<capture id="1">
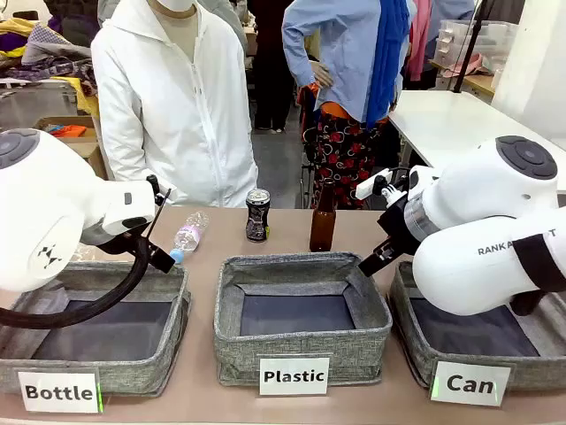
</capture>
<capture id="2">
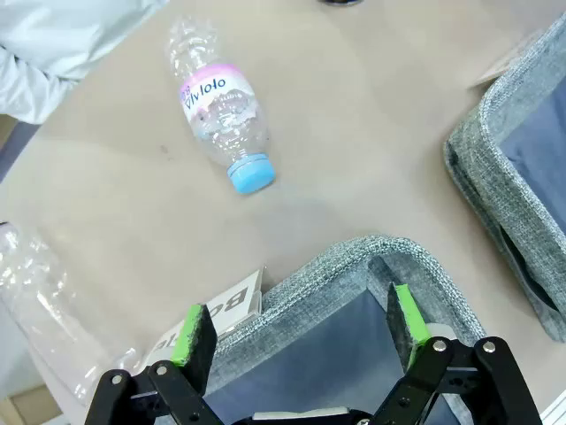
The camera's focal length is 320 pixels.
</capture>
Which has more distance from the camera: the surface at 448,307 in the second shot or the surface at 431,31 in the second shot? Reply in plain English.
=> Of the two, the surface at 431,31 in the second shot and the surface at 448,307 in the second shot, the farther is the surface at 431,31 in the second shot.
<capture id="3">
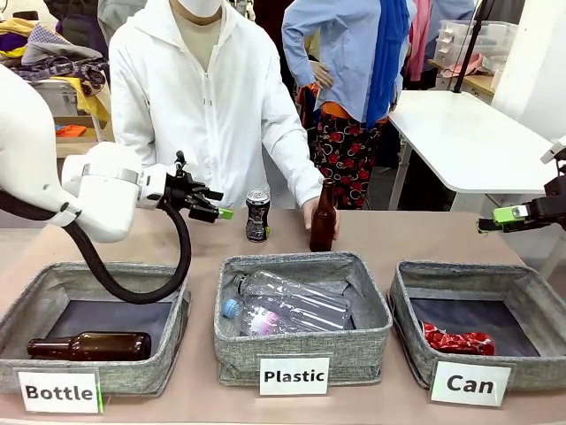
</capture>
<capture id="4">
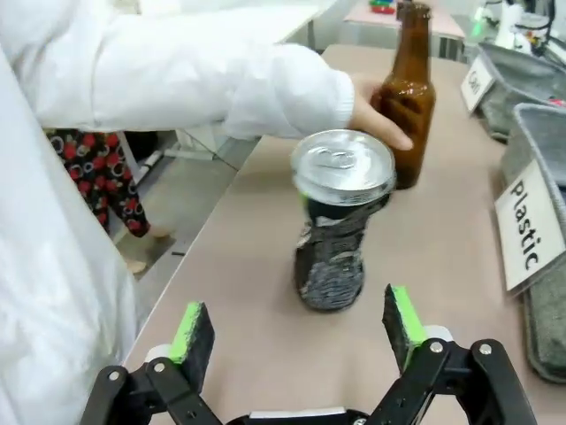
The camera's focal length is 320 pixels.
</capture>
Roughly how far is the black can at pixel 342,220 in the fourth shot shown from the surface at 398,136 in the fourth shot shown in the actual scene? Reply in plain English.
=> The real-world distance between the black can at pixel 342,220 in the fourth shot shown and the surface at 398,136 in the fourth shot shown is approximately 0.150 metres.
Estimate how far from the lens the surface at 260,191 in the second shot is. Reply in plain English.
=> The surface at 260,191 in the second shot lies at roughly 0.257 metres from the camera.
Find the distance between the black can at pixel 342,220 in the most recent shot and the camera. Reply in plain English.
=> The camera is separated from the black can at pixel 342,220 in the most recent shot by 0.166 metres.
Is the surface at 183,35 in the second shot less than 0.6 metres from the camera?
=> yes
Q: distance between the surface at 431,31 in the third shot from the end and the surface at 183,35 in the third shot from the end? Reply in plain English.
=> A string stretched from the surface at 431,31 in the third shot from the end to the surface at 183,35 in the third shot from the end would measure 0.234 metres.
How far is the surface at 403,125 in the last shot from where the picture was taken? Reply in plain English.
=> The image puts the surface at 403,125 in the last shot at a depth of 0.275 metres.
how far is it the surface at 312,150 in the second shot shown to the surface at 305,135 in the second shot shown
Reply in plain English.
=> Measured in 3D, the distance from the surface at 312,150 in the second shot shown to the surface at 305,135 in the second shot shown is 0.014 metres.
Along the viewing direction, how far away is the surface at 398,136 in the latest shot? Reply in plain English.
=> Seen from the camera, the surface at 398,136 in the latest shot lies at a depth of 0.273 metres.
